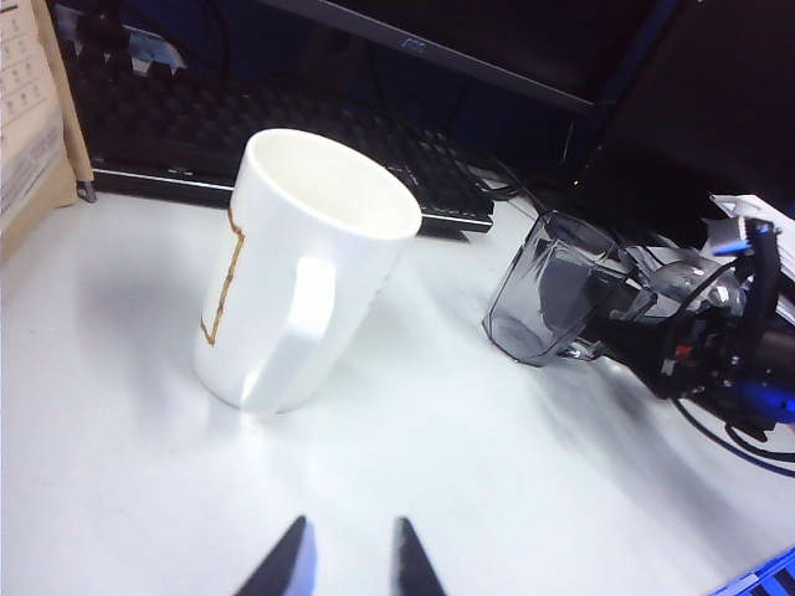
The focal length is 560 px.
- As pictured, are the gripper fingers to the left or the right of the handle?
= right
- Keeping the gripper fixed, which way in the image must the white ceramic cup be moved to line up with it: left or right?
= right
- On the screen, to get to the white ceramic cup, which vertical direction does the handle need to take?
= up
